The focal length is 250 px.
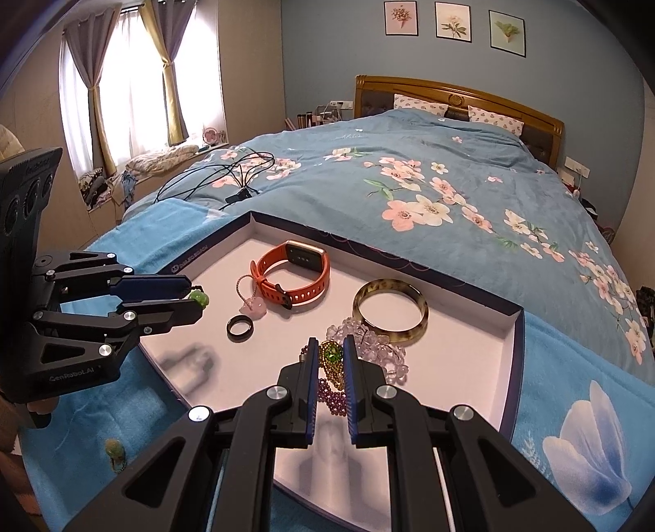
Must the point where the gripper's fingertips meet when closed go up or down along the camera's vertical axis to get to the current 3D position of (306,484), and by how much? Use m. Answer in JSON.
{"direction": "down", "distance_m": 0.078}

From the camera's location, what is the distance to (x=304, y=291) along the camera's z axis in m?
0.201

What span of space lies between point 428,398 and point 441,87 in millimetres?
2208

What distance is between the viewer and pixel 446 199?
50.7cm

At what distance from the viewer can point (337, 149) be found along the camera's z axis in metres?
0.814

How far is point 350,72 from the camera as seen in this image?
1.740 metres

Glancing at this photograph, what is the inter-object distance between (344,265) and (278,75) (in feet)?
9.623

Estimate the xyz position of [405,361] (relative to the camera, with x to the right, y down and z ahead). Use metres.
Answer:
(0.055, 0.056, 0.169)

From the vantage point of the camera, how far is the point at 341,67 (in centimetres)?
174.0

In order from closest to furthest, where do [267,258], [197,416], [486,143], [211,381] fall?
[197,416], [211,381], [267,258], [486,143]

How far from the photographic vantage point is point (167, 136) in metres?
1.767

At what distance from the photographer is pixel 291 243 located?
0.233 m

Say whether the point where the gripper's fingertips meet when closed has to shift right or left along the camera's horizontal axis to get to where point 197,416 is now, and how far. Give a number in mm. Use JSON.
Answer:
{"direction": "left", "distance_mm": 42}

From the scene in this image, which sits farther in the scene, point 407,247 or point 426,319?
point 407,247

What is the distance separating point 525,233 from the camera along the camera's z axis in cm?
50.2

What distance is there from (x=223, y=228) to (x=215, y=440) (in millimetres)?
235

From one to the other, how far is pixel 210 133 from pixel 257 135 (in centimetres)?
52.1

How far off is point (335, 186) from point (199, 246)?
0.341 metres

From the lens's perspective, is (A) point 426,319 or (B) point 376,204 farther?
(B) point 376,204

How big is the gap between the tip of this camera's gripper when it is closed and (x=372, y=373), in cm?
3.9

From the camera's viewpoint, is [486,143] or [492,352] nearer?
[492,352]

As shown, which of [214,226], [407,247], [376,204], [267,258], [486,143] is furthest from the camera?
[486,143]

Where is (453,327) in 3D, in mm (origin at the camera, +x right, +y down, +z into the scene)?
(103, 37, 187)

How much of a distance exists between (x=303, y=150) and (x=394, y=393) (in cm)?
103.0

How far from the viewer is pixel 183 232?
307 mm

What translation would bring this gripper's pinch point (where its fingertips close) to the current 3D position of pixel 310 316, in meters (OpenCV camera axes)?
(-0.015, -0.010, 0.072)

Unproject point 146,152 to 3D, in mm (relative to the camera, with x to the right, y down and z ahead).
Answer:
(-1738, -1246, 1682)
